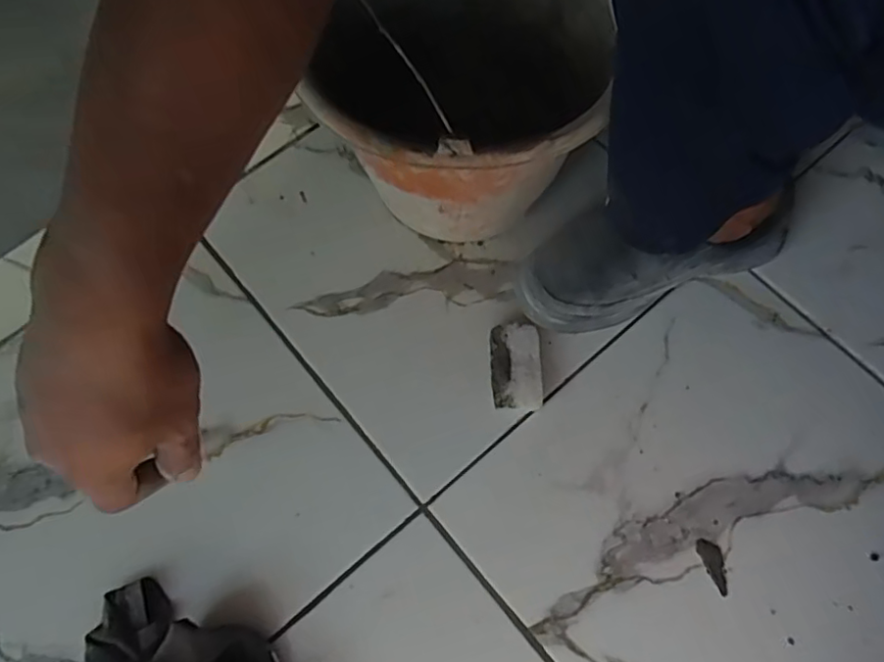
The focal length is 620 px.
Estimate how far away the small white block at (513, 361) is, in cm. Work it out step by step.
Endpoints: (514, 321), (518, 409)
True size ≈ 8.4 cm
Size in pixels = √((518 − 514)² + (409 − 321)²) = 88 px
Distance = focal length × true size ÷ size in pixels = 620 × 8.4 ÷ 88 = 59.2 cm
